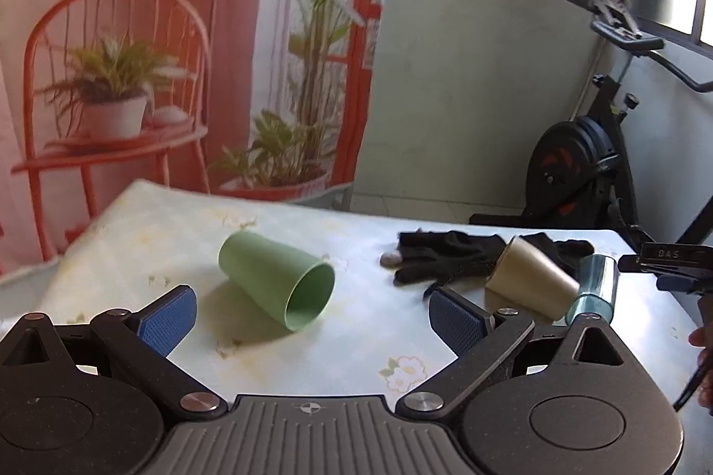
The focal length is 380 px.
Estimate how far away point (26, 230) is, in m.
0.684
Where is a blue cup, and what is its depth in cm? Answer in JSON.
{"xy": [595, 289], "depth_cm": 34.3}
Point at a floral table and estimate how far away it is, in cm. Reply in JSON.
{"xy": [369, 345], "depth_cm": 34.7}
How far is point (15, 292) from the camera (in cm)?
68.5
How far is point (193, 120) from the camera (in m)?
0.841
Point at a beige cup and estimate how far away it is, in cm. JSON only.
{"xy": [529, 284], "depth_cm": 37.7}
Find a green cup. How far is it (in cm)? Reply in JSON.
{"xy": [279, 279], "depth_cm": 33.0}
